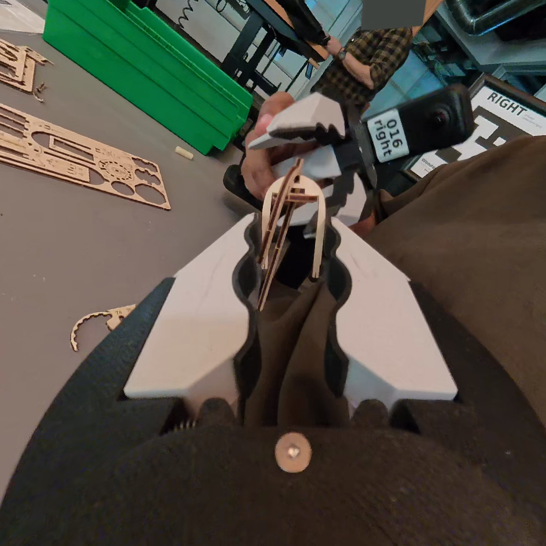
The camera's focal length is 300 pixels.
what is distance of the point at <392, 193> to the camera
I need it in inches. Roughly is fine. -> About 32in from the camera.
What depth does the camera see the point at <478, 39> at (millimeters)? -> I'd estimate 3205mm.
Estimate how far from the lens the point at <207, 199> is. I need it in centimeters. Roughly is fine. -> Around 41cm.
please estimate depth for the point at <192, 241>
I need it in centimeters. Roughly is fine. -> That's 33cm.
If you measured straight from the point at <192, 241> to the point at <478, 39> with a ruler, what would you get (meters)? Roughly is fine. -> Best guess: 4.76m.
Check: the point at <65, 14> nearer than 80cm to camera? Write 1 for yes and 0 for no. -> 1
